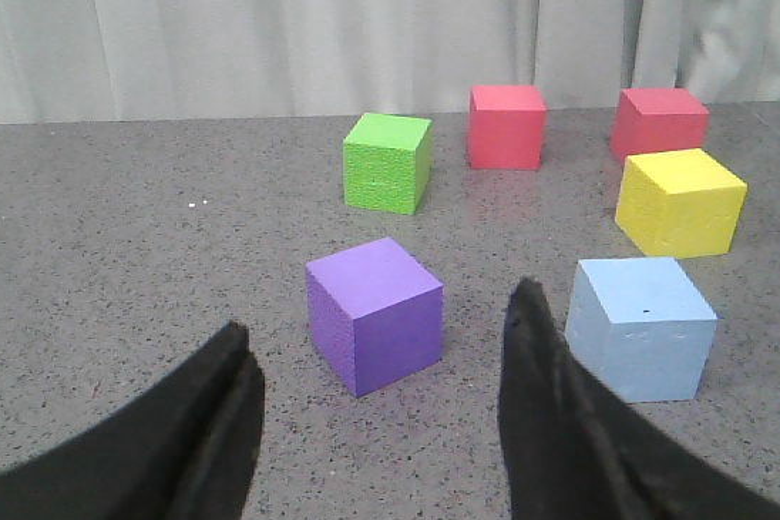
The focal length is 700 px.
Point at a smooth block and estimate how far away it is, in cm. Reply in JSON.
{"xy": [682, 200], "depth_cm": 49.4}
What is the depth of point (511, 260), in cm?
52.2
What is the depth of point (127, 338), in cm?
44.7
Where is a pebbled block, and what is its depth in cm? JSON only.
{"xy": [387, 157], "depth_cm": 55.3}
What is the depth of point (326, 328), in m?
0.41
